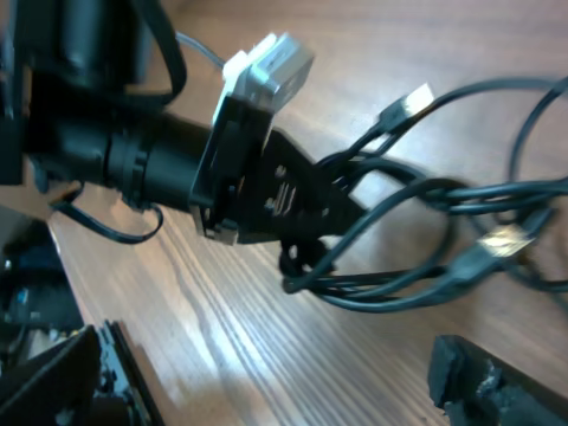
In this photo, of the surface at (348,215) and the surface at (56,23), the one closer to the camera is the surface at (56,23).
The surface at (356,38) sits 43.0 centimeters from the camera.
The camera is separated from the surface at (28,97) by 19.1 centimeters.
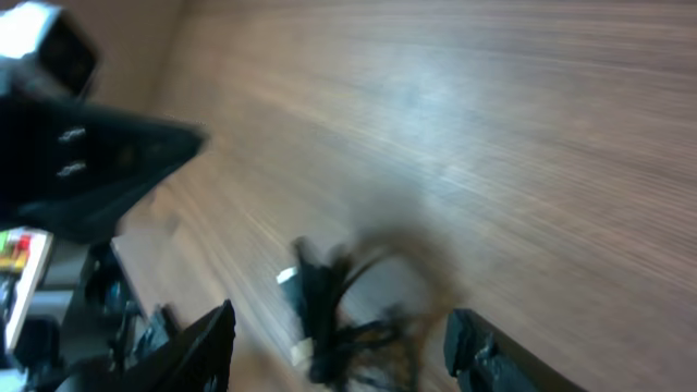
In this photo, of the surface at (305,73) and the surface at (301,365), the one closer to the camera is the surface at (301,365).
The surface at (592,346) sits 20.8 centimeters from the camera.
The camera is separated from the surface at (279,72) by 47.0 centimeters.
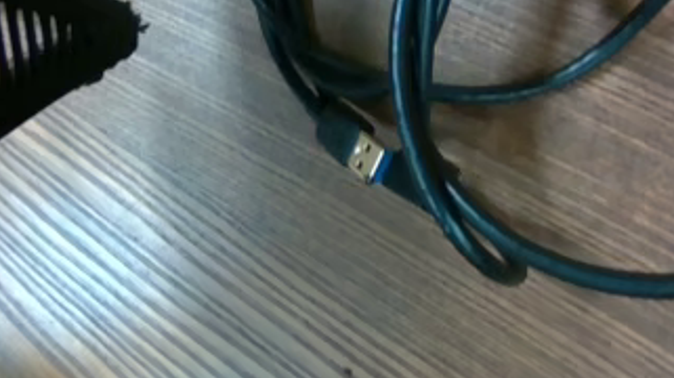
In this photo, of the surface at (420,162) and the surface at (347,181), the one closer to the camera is the surface at (420,162).
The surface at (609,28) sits 21.2 centimeters from the camera.
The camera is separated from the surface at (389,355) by 24.5 centimeters.
